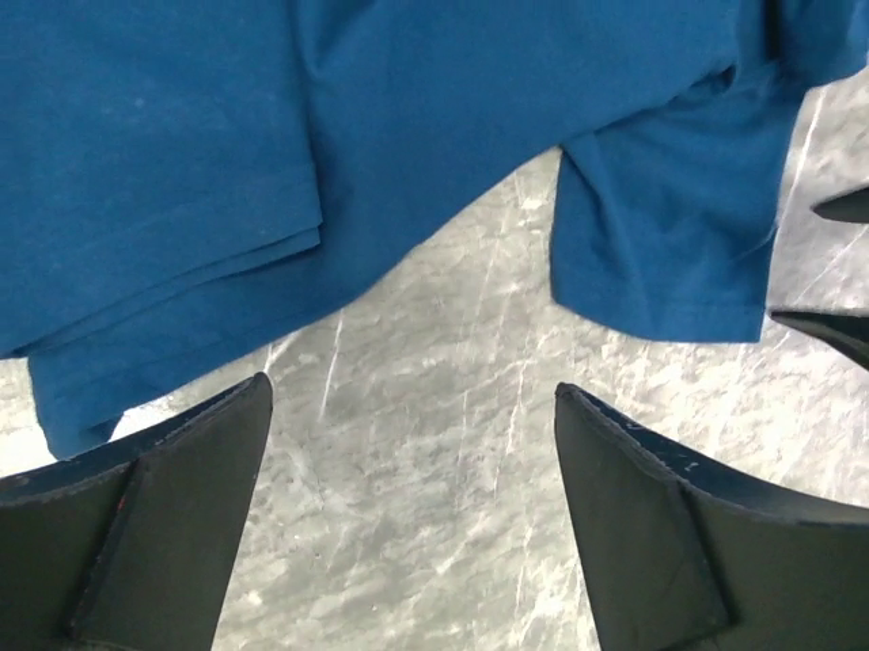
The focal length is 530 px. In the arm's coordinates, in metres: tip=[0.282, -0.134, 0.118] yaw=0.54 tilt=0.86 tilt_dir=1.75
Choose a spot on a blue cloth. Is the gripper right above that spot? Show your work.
Blue cloth: at (222, 166)
Spot straight below the gripper: (335, 345)
Gap right in the image ≈ -0.048 m
Gap up in the image ≈ 0.079 m
Image right, in the arm's axes = (cos(yaw), sin(yaw)) = (cos(0.54), sin(0.54)) = (0.858, 0.514)
Image up, in the arm's axes = (-sin(yaw), cos(yaw)) = (-0.514, 0.858)
Move = gap right · image right + gap up · image up = -0.048 · (0.858, 0.514) + 0.079 · (-0.514, 0.858) = (-0.082, 0.043) m
Goal = tip + move = (0.282, -0.134) + (-0.082, 0.043) = (0.200, -0.091) m
Distance to move = √((-0.082)² + 0.043²) = 0.093 m
Lined up (within 0.02 m)? 0.093 ≥ 0.02, so no
